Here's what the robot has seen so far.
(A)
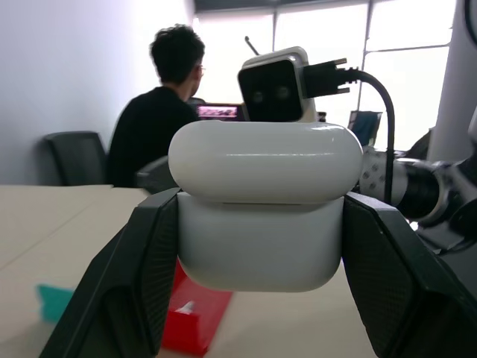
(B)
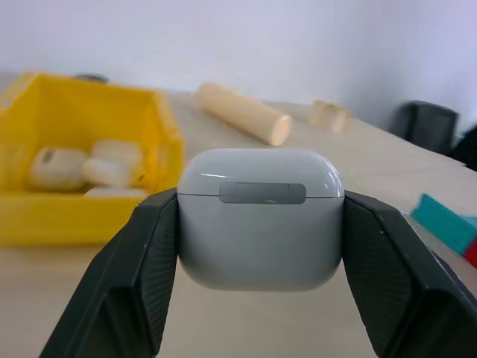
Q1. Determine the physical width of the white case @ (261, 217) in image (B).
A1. 48 millimetres

